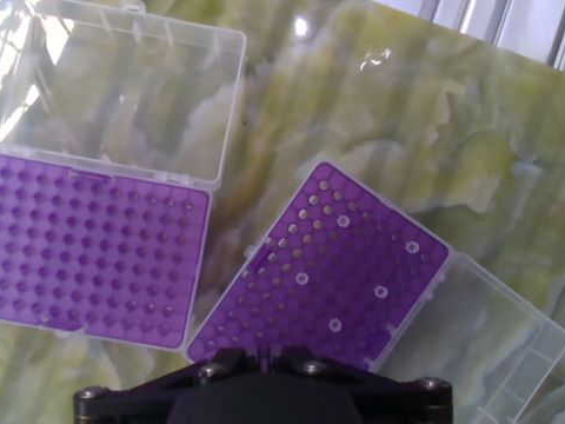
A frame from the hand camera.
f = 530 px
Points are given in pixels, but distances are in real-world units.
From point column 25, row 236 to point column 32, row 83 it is ten centimetres.
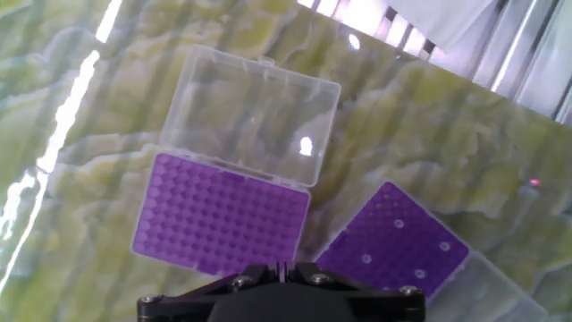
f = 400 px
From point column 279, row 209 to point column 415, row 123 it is fourteen centimetres.
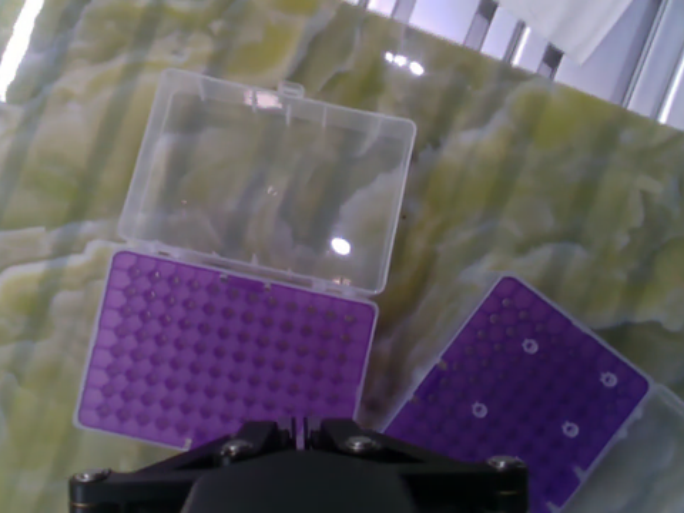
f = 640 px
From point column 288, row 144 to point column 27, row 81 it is fourteen centimetres.
